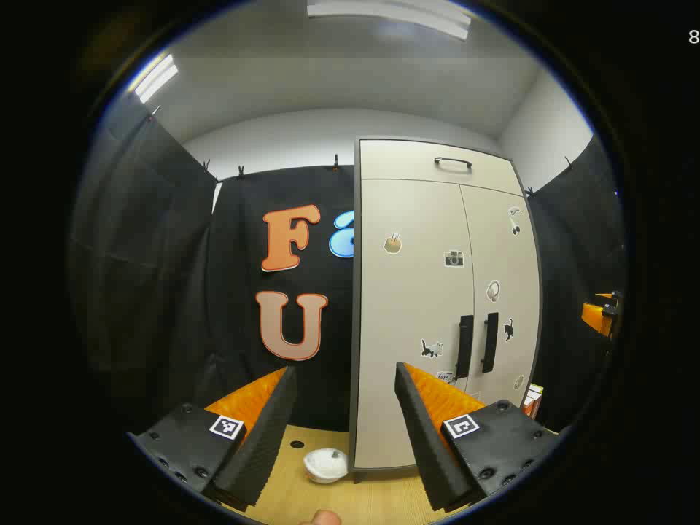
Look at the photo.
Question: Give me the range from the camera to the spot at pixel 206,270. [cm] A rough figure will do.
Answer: It's 107 centimetres away.

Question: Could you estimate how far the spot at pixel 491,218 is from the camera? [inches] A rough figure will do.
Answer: That's 19 inches.

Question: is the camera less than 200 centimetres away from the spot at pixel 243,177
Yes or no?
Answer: Yes.

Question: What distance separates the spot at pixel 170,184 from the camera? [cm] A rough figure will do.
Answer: The spot at pixel 170,184 sits about 85 centimetres away.

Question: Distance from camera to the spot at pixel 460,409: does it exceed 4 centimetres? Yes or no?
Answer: Yes.

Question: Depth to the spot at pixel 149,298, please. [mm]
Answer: About 722 millimetres.

